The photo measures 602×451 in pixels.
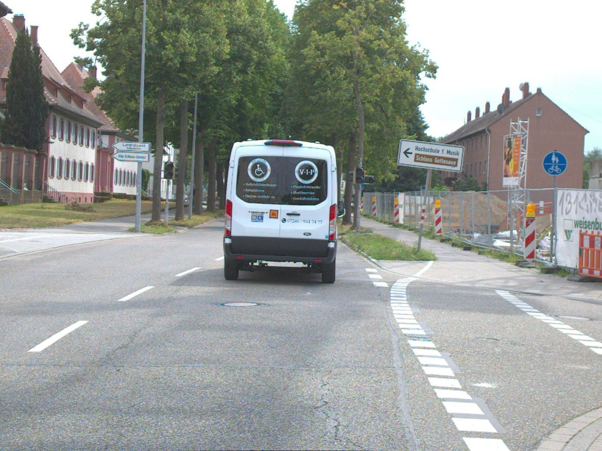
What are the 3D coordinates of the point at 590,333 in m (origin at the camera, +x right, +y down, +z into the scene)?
(3.54, 1.32, 15.84)

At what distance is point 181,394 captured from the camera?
9.62 metres

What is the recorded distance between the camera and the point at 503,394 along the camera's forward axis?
10.3 meters

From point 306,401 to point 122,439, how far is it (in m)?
1.95

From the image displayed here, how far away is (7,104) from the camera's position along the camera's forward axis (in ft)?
250

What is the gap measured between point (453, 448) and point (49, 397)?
323cm

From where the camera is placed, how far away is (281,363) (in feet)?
38.0

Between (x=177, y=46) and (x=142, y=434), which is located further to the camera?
(x=177, y=46)

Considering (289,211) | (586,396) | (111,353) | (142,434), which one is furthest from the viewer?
(289,211)

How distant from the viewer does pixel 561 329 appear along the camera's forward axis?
1632 cm

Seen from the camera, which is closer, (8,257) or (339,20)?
(8,257)

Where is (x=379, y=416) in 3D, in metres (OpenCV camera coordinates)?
(0.54, 1.31, 8.91)

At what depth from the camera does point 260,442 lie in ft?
26.1

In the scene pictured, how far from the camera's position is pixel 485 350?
13374 millimetres

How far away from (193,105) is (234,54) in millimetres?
11270

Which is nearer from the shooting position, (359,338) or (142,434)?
(142,434)

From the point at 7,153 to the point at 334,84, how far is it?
22.2m

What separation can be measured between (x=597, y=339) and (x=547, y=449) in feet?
24.5

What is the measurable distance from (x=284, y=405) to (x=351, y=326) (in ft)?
19.2

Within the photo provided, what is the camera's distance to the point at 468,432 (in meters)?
8.39

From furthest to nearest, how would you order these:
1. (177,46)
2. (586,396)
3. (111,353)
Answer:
1. (177,46)
2. (111,353)
3. (586,396)

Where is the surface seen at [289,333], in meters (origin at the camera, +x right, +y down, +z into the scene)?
(-0.13, 1.19, 14.30)

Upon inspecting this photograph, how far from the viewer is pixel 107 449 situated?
763 centimetres
